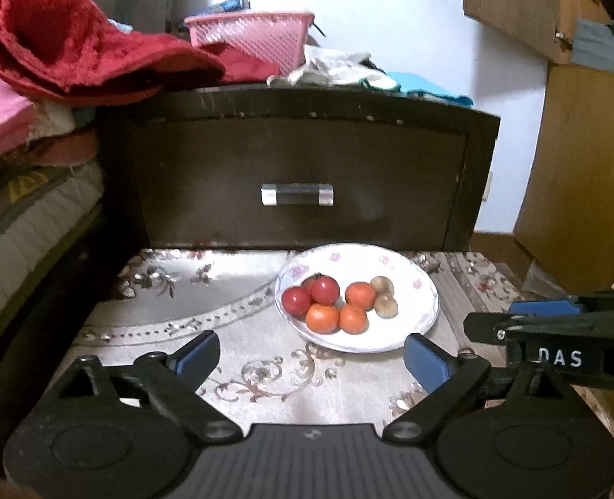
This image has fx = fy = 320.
How far does the surface at (134, 256) lie from the point of view of this shot? (Unit: centimeters)
Answer:
42.4 cm
What's the distance to the dark nightstand at (291, 168) from the camera position? (Unit: centimeters)
Answer:
39.2 cm
If I'm looking through this camera, how far away is the pink basket at (250, 35)? (Unit: centimeters)
Answer:
48.4 cm
Of the surface at (496, 353) and the white floral plate at (398, 261), which lies nearer to the camera?
Answer:
the surface at (496, 353)
Say how far the surface at (496, 353) is from the surface at (364, 359). (Unit: centimeters)
Answer:
15.2 cm
Answer this for the image: the surface at (452, 271) closer to the camera than the surface at (364, 359)? True or false?
Answer:
false
Checking: how far is the surface at (402, 423) from my camera right now? (Unit: centimeters)
Answer:
6.0 cm
